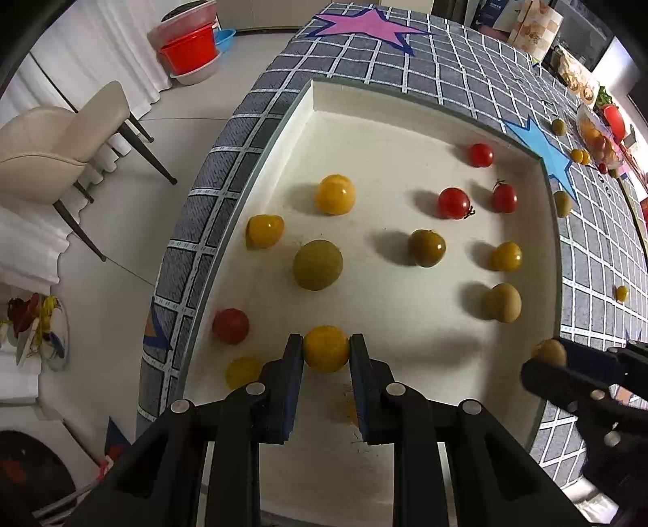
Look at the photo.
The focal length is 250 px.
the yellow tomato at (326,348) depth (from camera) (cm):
10.9
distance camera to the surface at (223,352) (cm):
13.2
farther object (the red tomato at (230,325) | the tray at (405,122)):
tray
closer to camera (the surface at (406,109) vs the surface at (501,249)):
surface at (501,249)
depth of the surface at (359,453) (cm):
12.1
